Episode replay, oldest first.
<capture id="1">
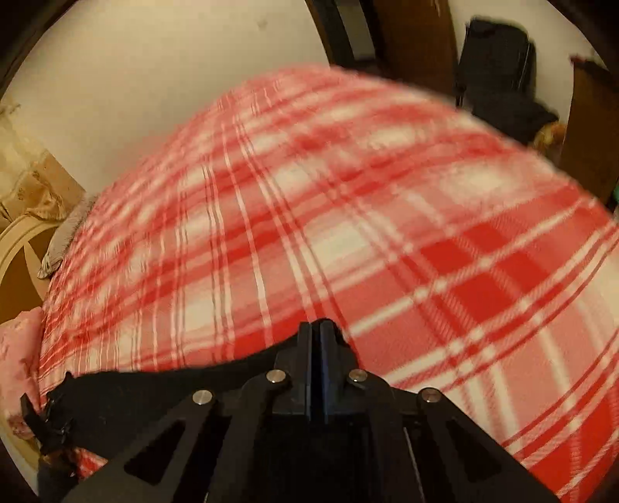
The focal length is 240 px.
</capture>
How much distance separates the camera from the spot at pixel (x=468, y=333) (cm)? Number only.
11.0
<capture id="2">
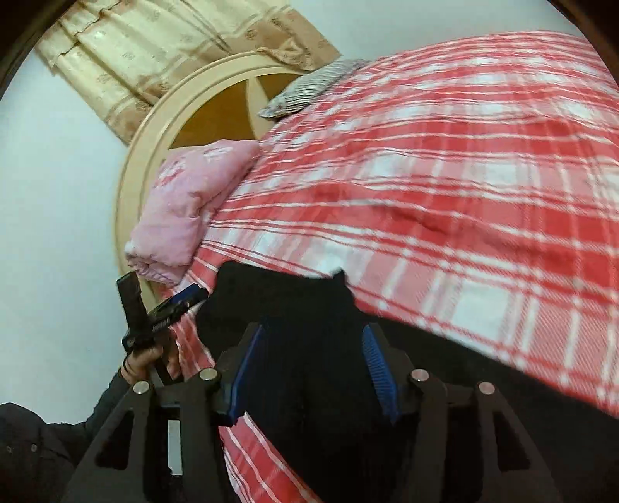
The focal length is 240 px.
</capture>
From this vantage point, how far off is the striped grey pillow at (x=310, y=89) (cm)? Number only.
90.2
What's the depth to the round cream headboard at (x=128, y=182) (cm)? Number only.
75.3
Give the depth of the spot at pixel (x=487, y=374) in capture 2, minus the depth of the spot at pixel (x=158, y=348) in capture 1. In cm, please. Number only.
-12.9
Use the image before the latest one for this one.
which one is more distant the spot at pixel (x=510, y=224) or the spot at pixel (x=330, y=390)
spot at pixel (x=510, y=224)
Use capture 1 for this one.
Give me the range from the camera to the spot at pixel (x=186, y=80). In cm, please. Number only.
132.7
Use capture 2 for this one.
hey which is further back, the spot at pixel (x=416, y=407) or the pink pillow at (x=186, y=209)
pink pillow at (x=186, y=209)
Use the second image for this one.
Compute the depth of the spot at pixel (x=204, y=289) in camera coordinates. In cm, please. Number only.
33.7
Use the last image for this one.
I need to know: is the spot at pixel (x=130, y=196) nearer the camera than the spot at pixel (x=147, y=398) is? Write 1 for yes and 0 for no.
0
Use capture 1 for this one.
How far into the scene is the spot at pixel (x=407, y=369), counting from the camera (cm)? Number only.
11.7
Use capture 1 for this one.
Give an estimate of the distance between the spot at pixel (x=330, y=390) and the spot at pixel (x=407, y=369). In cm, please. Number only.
6.4
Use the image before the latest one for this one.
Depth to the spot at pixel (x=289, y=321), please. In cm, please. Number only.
18.4
